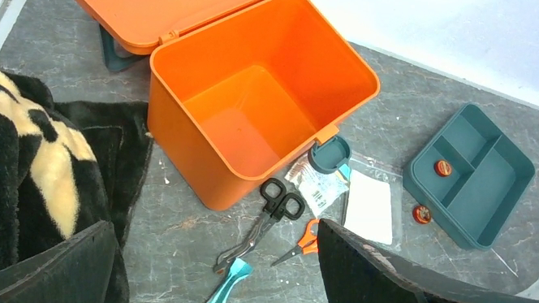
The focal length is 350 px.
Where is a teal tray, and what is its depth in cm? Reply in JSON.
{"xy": [470, 199], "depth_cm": 52.7}
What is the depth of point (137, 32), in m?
0.36
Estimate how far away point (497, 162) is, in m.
0.57
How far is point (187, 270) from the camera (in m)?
0.39
